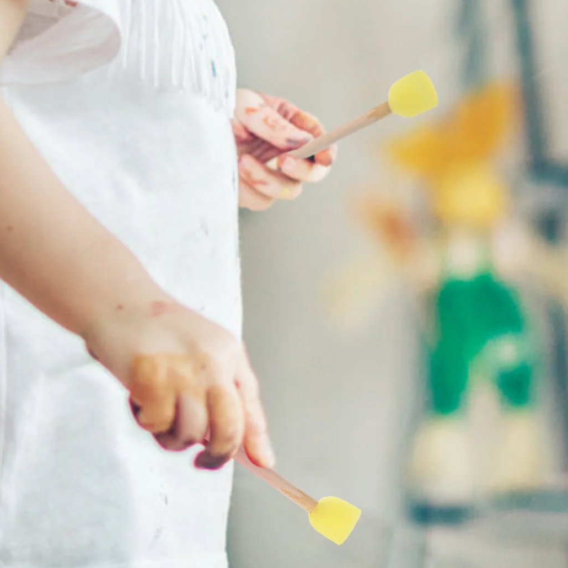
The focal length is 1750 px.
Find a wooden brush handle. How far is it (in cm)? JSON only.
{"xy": [321, 142], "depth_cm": 89.8}
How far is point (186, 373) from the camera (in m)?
0.58
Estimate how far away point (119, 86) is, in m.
0.77
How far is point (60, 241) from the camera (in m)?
0.61
